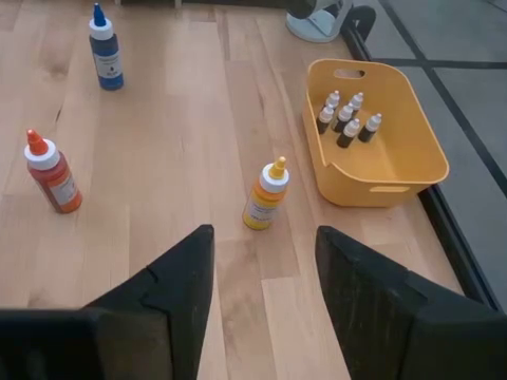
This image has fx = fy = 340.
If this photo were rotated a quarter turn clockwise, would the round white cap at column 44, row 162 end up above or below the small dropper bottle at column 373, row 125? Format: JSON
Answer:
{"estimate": "above"}
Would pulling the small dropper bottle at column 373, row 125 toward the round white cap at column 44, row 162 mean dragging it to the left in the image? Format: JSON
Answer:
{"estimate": "yes"}
